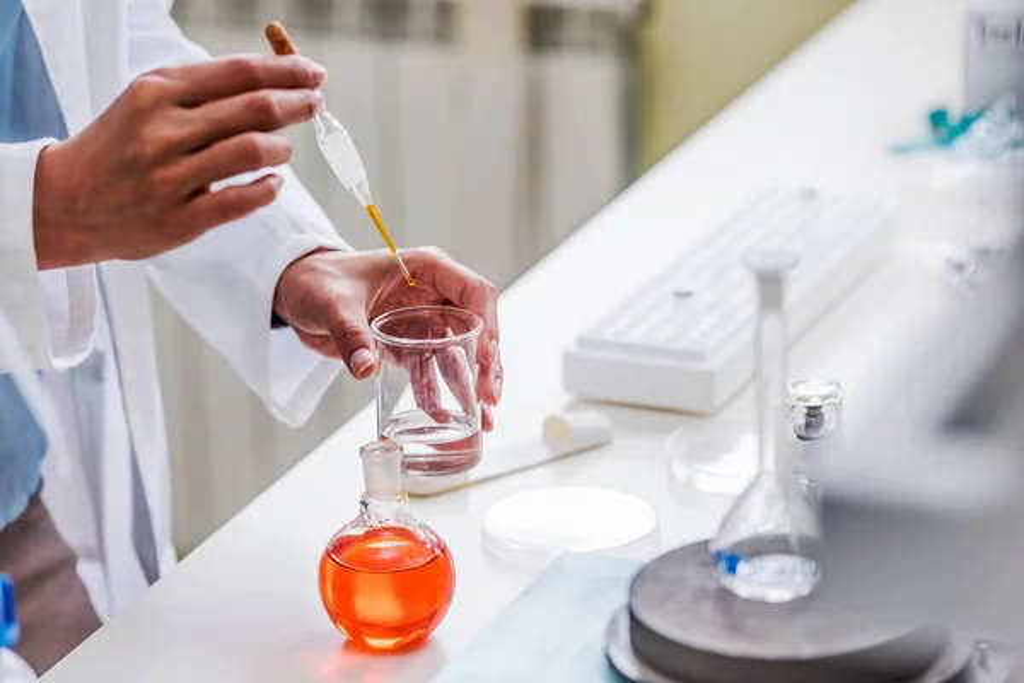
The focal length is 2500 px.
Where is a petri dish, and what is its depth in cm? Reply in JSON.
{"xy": [570, 525], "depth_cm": 135.7}
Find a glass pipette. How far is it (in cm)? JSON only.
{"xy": [340, 152], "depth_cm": 135.9}
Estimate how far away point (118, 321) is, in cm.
161.7
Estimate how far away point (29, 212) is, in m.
1.307
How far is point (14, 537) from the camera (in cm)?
154.3
